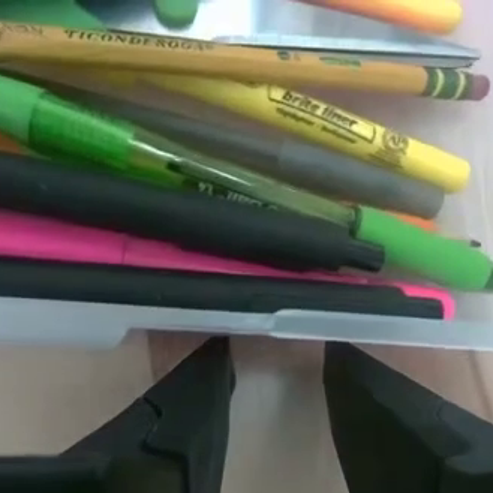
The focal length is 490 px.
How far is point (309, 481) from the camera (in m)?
0.104
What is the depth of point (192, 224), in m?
0.092
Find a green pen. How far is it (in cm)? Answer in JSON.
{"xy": [60, 129], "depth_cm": 9.2}
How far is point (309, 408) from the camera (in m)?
0.108
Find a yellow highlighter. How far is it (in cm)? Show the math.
Position in the image: (280, 107)
Opposite edges: (199, 78), (468, 176)
Span in the image = sqrt((468 - 199)**2 + (176 - 78)**2) = 286 px
Physical span ~ 6.5 cm
Depth = focal length * physical span / span in the image = 490 * 6.5 / 286 = 11.1 cm
